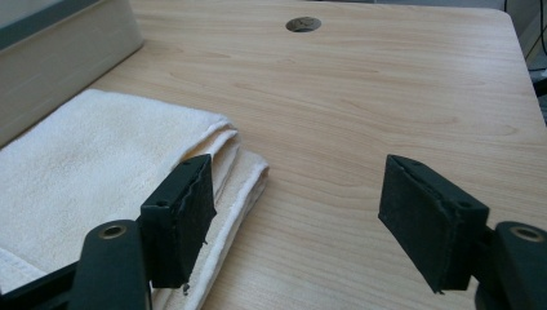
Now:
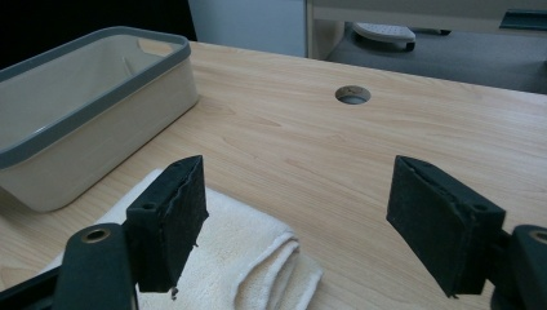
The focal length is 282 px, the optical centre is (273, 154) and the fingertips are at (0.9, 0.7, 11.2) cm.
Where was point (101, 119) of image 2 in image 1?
[23, 49]
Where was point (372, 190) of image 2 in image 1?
[322, 100]
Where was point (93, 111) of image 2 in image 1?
[10, 37]
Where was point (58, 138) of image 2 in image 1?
out of view
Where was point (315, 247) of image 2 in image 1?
[263, 153]
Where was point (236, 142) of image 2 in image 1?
[184, 75]
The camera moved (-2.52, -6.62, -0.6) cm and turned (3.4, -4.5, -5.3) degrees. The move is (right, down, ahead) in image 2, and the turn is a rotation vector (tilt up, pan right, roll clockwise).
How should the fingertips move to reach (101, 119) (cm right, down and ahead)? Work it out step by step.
In image 1: (23, 49)
Lens distortion: small
Corrected for the turn = (23, 49) rotated by (-3.4, 4.5, 5.3) degrees = (74, 54)
Parallax in y = 54 - 119 = -65 px
Pixels from centre = 54 - 154 = -100 px
Depth = (focal length · move down - pixels from centre · move ahead) / parallax = (282 · (-6.62) - (-100) · (-0.6)) / (-65) = (-1866.84 - 60) / (-65) = -1926.84 / (-65) = 29.6 cm
Right of the camera ≈ -18.2 cm
Down from the camera ≈ -3.7 cm
Offset = (right, down, depth) - fingertips = (-18.2, -3.7, 29.6) - (0.9, 0.7, 11.2) = (-19.1, -4.4, 18.4) cm
Between the fingers? no
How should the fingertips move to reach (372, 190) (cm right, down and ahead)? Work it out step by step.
In image 1: (322, 100)
Lens distortion: small
Corrected for the turn = (322, 100) rotated by (-3.4, 4.5, 5.3) degrees = (349, 122)
Parallax in y = 122 - 190 = -68 px
Pixels from centre = 122 - 154 = -32 px
Depth = (focal length · move down - pixels from centre · move ahead) / parallax = (282 · (-6.62) - (-32) · (-0.6)) / (-68) = (-1866.84 - 19.2) / (-68) = -1886.04 / (-68) = 27.7 cm
Right of the camera = (x - centre x) · depth / focal length = (372 - 273) · 27.7 / 282 = 9.7 cm
Down from the camera = (y - centre y) · depth / focal length = (190 - 154) · 27.7 / 282 = 3.5 cm
Offset = (right, down, depth) - fingertips = (9.7, 3.5, 27.7) - (0.9, 0.7, 11.2) = (8.8, 2.8, 16.5) cm
Between the fingers? no
